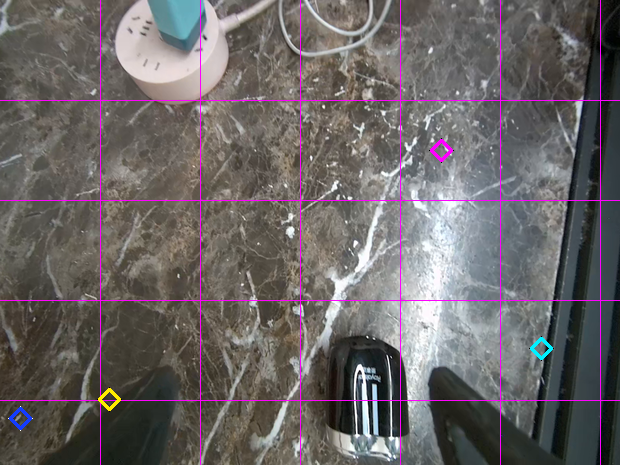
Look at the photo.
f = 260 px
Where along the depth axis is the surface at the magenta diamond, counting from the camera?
24 cm
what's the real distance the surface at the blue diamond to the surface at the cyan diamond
42 cm
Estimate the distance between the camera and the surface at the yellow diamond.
21 cm
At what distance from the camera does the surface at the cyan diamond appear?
21 cm
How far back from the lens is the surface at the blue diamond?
21 cm
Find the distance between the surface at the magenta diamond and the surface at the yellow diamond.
35 cm
